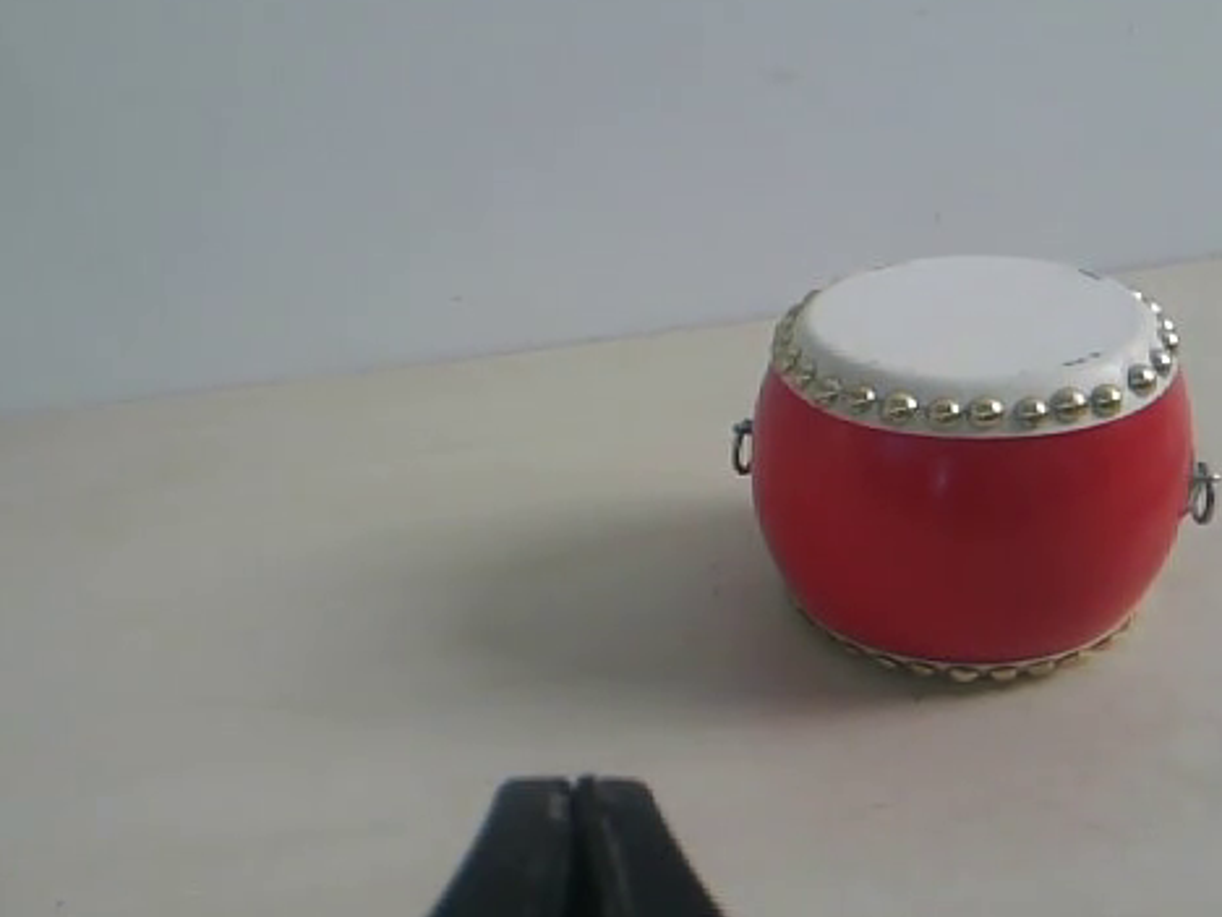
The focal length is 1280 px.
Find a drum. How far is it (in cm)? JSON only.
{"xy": [962, 445], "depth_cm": 36.6}
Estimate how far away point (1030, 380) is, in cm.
36.6
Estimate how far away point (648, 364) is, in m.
0.654
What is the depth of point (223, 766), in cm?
42.3
